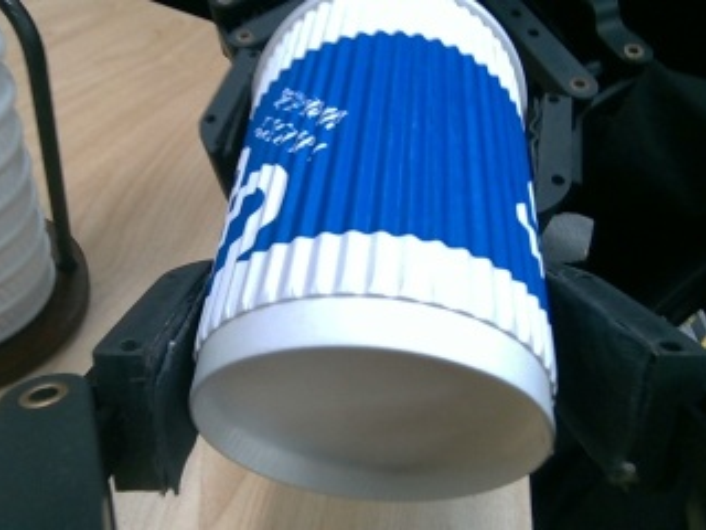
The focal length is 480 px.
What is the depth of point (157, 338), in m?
0.069
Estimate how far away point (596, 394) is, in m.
0.075
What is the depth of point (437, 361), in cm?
5.6
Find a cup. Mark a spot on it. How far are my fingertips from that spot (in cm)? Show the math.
Where the fingertips would meet: pixel (363, 297), depth ≈ 11.4 cm
Cup: pixel (376, 380), depth ≈ 6.1 cm
Forward = object depth - fingertip depth = 6.1 - 11.4 = -5.3 cm
Right of the fingertips ≈ -0.3 cm
Down from the fingertips ≈ 0.7 cm
Distance = √(forward² + right² + down²) = √((-5.3)² + (-0.3)² + 0.7²) = 5.4 cm
